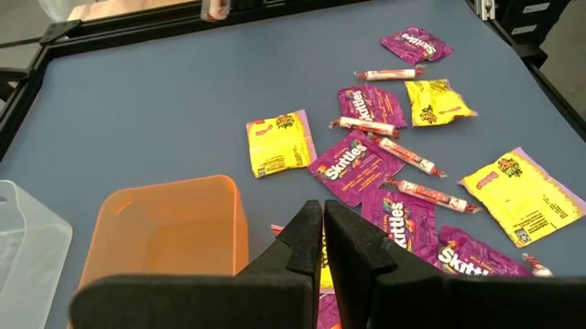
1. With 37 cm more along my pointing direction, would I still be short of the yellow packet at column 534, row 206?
nope
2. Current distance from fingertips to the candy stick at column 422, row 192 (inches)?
8.9 in
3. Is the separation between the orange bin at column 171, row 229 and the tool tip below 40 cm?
yep
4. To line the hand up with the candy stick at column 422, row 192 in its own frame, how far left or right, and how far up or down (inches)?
right by 4.7 in; down by 2.8 in
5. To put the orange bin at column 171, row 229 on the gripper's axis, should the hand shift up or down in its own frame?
down
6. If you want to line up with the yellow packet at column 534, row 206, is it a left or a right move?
right
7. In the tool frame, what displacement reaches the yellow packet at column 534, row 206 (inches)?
right by 8.5 in; down by 2.9 in; forward by 6.1 in
